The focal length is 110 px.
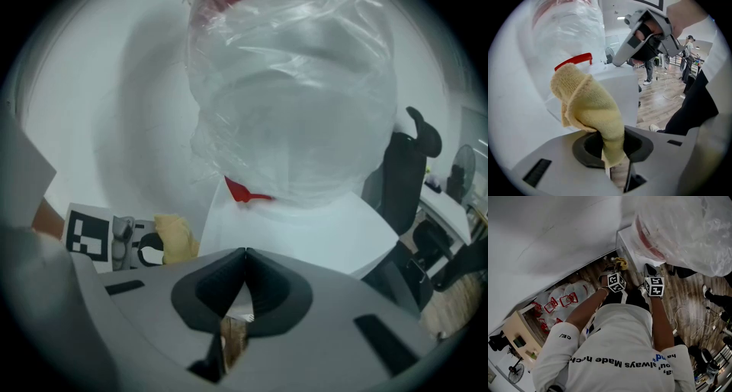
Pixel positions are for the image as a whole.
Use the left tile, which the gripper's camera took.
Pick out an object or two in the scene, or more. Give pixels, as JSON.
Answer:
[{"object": "cloth", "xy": [177, 235]}, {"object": "black office chair", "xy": [408, 176]}]

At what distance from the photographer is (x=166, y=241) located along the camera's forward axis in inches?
5.86

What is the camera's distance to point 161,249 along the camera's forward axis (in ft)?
0.559
